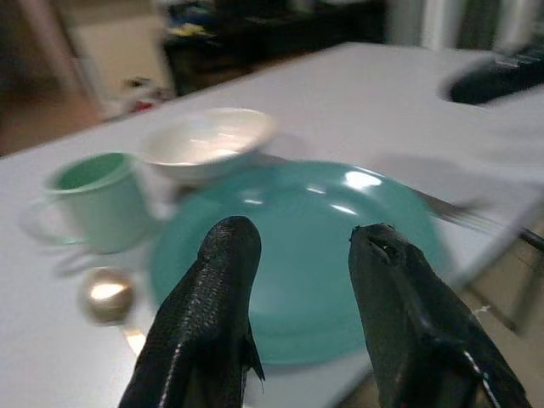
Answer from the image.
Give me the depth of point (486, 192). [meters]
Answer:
0.340
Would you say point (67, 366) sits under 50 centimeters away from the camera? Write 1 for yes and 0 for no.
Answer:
1
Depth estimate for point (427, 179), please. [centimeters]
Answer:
36.9
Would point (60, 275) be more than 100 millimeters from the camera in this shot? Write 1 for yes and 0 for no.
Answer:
1
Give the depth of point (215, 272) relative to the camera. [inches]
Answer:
2.8
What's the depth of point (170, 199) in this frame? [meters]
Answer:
0.404
